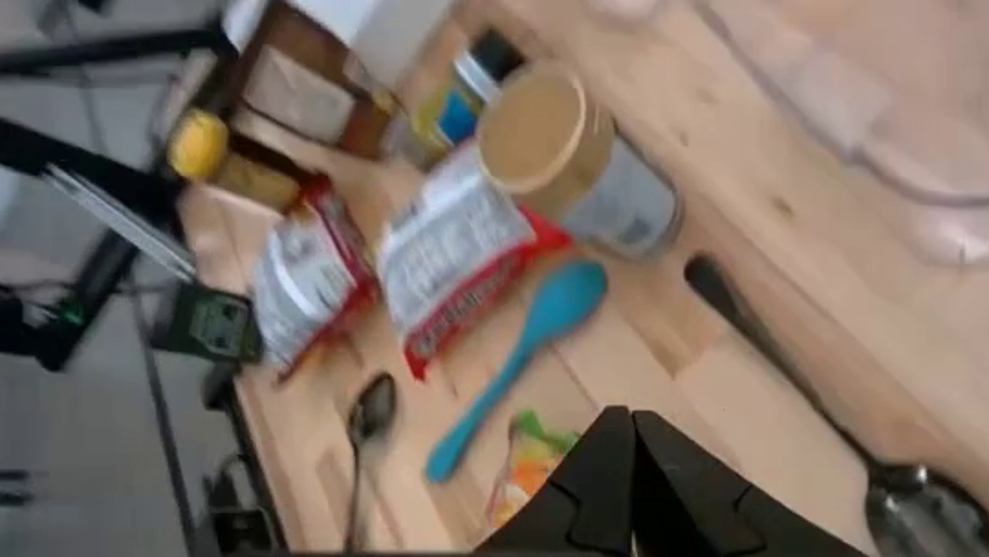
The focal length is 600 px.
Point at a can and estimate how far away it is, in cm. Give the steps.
Position in the image: (559, 158)
Edges: (533, 212), (617, 136)
Size in the image = √((617 - 533)² + (212 - 136)²) = 113 px
Real size ≈ 5.0 cm
Depth = focal length · real size / size in the image = 600 · 5.0 / 113 = 26.5 cm
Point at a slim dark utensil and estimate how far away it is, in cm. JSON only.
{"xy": [929, 521], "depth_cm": 24.3}
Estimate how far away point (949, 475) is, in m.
0.248
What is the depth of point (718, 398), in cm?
30.6
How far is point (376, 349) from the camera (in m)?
0.447
